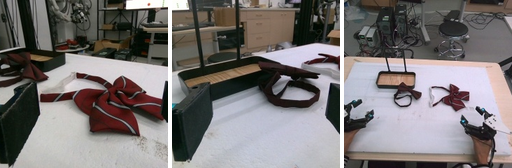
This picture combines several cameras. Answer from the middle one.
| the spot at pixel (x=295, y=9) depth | 130.1 inches |
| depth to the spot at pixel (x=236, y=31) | 13.6 inches |
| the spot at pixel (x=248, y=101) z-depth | 10.0 inches |
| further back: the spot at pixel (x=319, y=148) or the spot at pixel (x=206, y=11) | the spot at pixel (x=206, y=11) |
